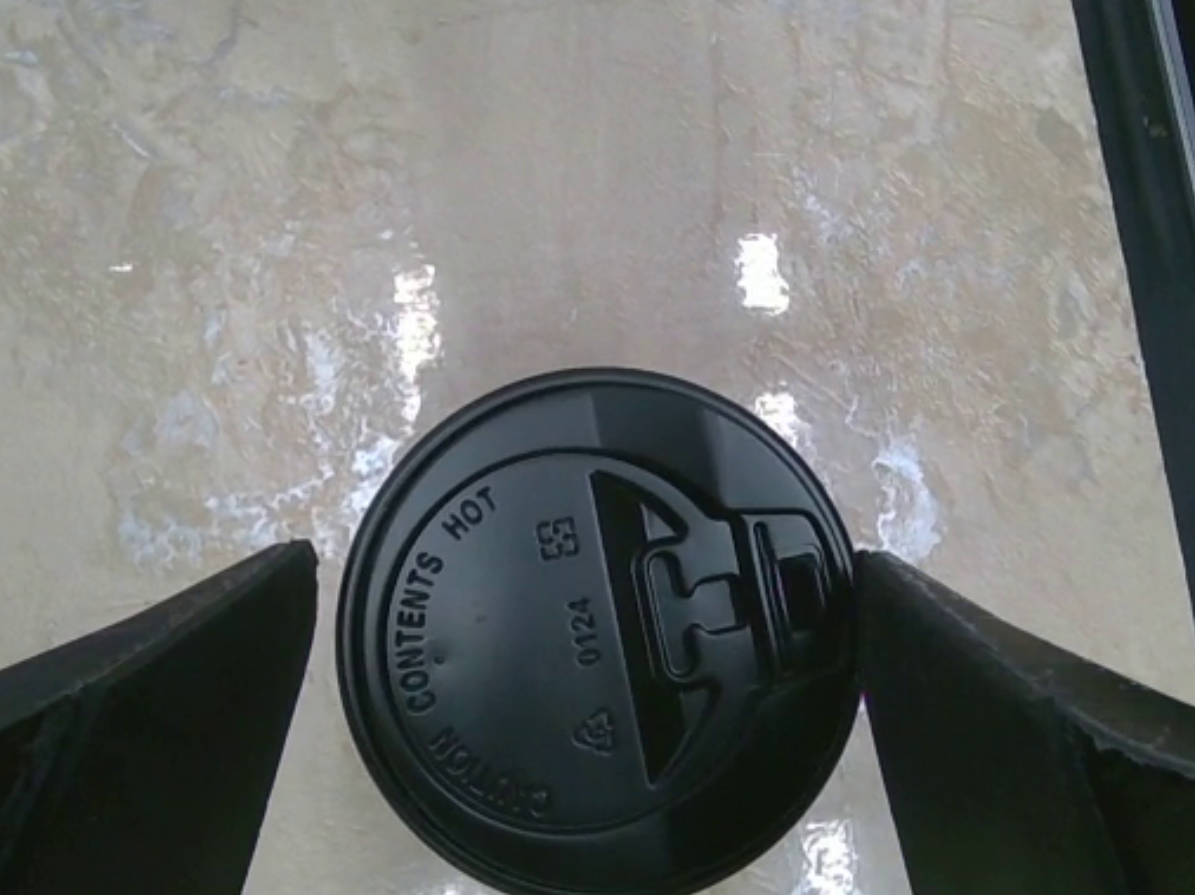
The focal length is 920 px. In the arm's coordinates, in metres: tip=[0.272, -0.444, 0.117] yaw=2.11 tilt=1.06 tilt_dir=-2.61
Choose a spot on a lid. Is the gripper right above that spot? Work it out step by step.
Lid: at (598, 643)
Going straight down, the gripper lands at: (580, 572)
Offset right in the picture ≈ 0.003 m
Offset up in the picture ≈ -0.011 m
Picture right, in the arm's axes = (cos(yaw), sin(yaw)) = (cos(2.11), sin(2.11)) = (-0.513, 0.858)
Picture up, in the arm's axes = (-sin(yaw), cos(yaw)) = (-0.858, -0.513)
Move = offset right × picture right + offset up × picture up = 0.003 × (-0.513, 0.858) + (-0.011) × (-0.858, -0.513) = (0.008, 0.008) m
New position = tip + move = (0.272, -0.444) + (0.008, 0.008) = (0.280, -0.436) m
Distance to move = √(0.008² + 0.008²) = 0.011 m
Lined up (within 0.02 m)? 0.011 < 0.02, so yes
